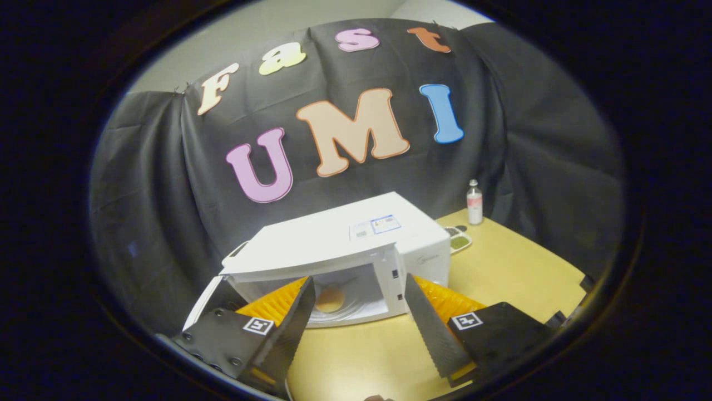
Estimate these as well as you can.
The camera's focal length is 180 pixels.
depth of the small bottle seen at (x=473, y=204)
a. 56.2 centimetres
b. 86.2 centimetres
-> a.
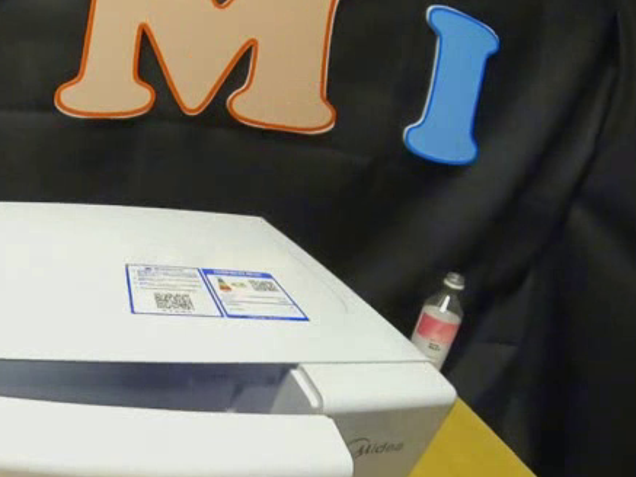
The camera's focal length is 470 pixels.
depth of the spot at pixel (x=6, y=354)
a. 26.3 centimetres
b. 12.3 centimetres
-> b.
